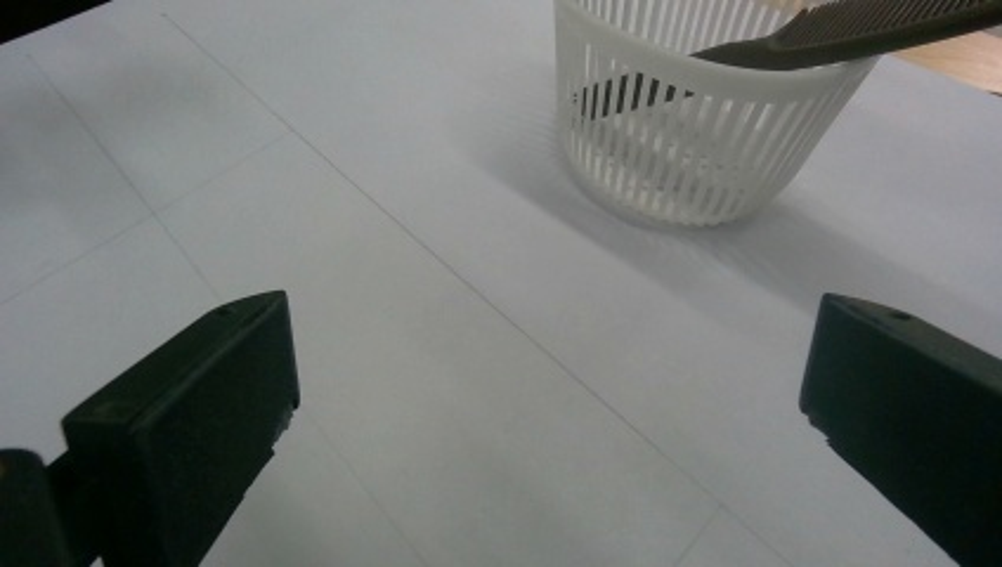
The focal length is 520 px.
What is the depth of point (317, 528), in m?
0.194
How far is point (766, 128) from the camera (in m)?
0.196
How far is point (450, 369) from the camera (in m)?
0.226
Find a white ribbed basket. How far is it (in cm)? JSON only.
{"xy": [686, 159], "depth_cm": 22.1}
